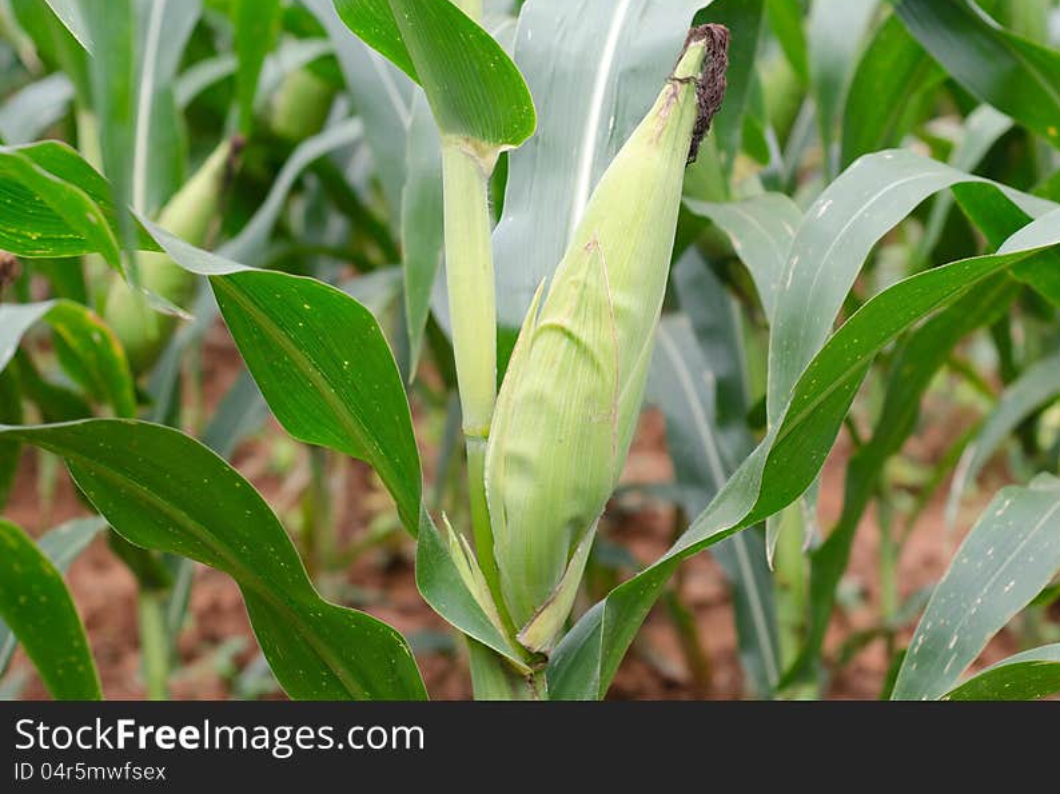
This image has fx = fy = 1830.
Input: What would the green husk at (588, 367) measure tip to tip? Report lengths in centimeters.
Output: 25.4 cm
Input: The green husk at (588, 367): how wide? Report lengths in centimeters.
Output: 5.2 cm
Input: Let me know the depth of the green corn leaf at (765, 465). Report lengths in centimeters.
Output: 76.4 cm
